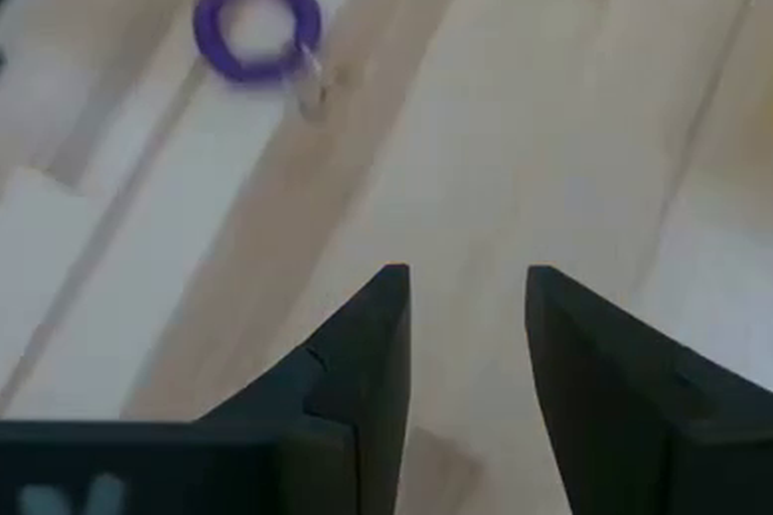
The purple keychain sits 150 mm from the gripper's fingertips.
